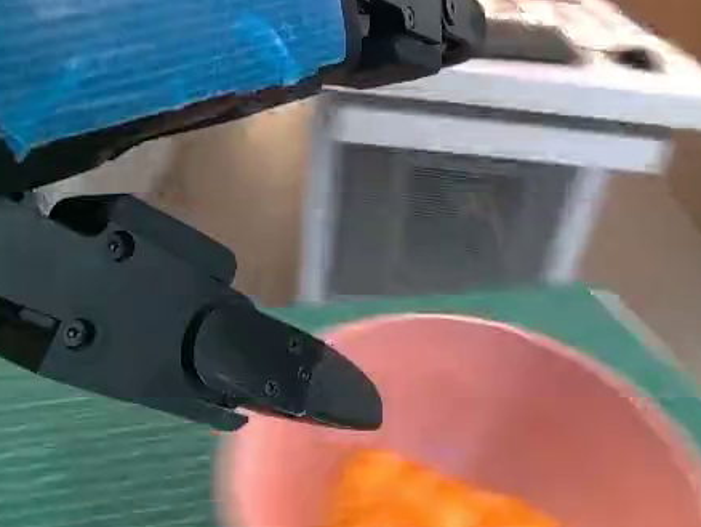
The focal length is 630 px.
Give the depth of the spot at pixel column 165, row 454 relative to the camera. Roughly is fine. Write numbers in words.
Thirty-six centimetres
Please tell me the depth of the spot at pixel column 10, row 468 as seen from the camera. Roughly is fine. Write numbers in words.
Thirty-three centimetres
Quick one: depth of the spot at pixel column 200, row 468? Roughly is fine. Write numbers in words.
Thirty-five centimetres
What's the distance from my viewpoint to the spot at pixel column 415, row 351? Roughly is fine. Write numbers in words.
Thirty-three centimetres
